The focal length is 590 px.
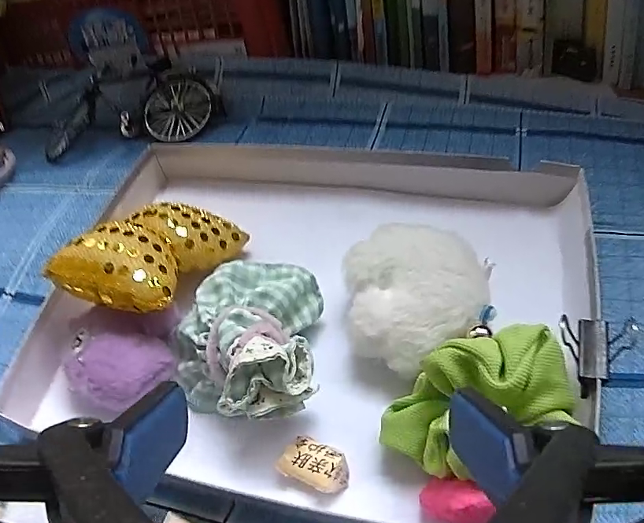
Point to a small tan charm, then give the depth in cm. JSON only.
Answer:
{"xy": [316, 463], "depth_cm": 26.0}

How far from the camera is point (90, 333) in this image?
0.30 metres

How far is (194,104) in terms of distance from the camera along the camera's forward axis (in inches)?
19.55

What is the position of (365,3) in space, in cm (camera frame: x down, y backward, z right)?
(-21.8, -46.1, 3.7)

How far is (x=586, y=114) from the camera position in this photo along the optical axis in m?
0.43

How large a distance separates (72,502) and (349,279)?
251 mm

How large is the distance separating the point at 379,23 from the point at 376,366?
0.32 m

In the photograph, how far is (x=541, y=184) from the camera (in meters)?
0.35

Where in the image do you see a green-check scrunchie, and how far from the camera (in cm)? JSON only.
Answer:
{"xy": [251, 342], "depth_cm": 26.0}

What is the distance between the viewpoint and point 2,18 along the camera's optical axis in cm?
53.7

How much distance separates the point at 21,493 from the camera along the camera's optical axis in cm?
8.1

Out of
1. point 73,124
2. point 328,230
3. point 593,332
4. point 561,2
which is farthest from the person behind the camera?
point 73,124

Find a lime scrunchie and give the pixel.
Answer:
[488, 381]

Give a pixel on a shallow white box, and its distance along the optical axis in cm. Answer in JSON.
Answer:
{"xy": [331, 161], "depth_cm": 38.8}

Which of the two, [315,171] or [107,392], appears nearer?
[107,392]

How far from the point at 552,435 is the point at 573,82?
46.5 cm

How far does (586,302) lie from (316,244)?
16.9 cm

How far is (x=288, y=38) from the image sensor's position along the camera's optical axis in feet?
1.62

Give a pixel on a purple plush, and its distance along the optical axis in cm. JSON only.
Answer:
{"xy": [117, 366], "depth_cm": 28.3}

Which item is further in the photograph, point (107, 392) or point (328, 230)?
point (328, 230)

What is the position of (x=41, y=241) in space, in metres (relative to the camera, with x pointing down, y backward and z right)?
(-0.015, -0.413, -0.215)

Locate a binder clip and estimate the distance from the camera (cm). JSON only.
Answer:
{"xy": [594, 342], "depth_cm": 25.4}

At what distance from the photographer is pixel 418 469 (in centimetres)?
26.1
